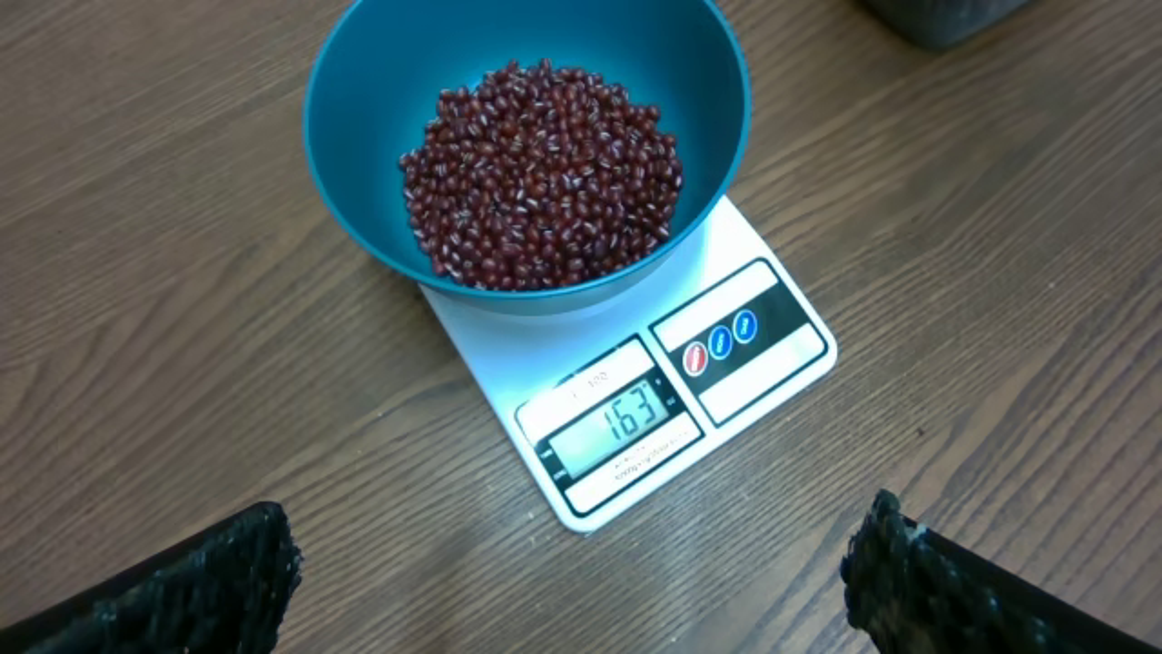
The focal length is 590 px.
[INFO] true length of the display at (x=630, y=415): 5.2 cm.
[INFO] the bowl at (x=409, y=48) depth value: 26.2 cm.
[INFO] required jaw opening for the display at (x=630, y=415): 2.1 cm.
